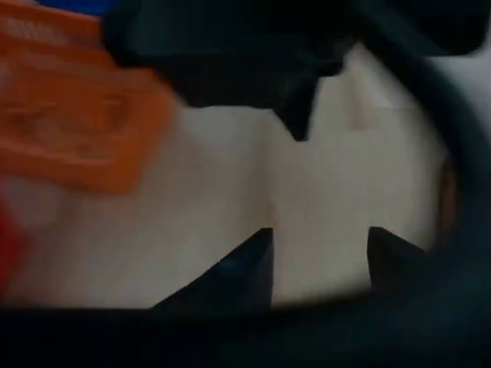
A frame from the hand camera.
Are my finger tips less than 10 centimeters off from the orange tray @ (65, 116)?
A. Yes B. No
B. No
